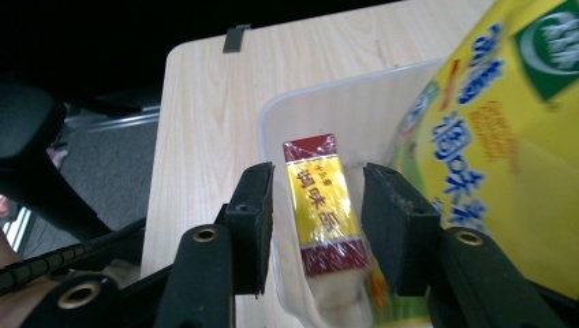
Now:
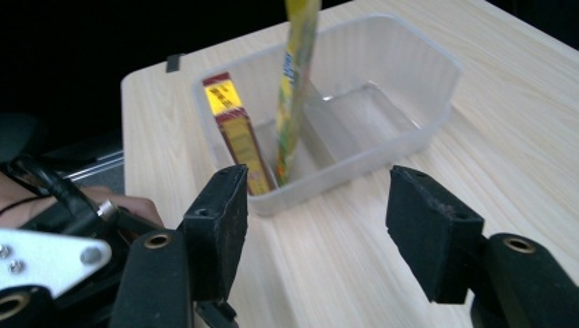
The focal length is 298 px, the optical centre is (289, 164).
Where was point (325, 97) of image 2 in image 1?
hidden
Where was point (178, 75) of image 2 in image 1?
[237, 60]
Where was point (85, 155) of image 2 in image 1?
[131, 102]
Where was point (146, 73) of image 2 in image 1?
[199, 48]
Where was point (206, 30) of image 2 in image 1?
out of view
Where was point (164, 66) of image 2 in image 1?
[222, 41]
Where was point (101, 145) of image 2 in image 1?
[148, 96]
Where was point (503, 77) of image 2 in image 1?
out of view
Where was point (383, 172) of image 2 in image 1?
hidden
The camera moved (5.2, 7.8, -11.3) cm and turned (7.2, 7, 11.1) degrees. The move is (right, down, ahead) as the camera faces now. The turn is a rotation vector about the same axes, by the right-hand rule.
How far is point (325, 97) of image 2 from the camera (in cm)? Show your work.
Match in image 1: hidden, so can't triangulate
Depth by eye: about 39.0 cm
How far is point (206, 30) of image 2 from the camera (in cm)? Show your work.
Match in image 1: out of view, so can't triangulate
Depth by eye: about 88.3 cm
